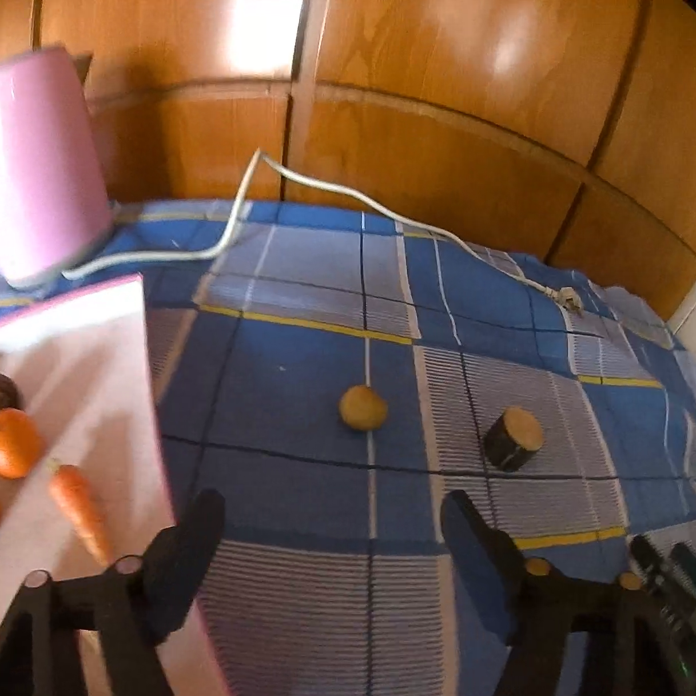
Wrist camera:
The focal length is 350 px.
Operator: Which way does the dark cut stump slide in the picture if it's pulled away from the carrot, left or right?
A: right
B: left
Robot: A
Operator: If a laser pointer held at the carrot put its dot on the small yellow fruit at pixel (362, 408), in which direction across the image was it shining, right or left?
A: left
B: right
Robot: B
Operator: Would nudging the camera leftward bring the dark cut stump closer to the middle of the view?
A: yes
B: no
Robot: B
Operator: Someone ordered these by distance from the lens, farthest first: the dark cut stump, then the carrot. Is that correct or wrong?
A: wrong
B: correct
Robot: B
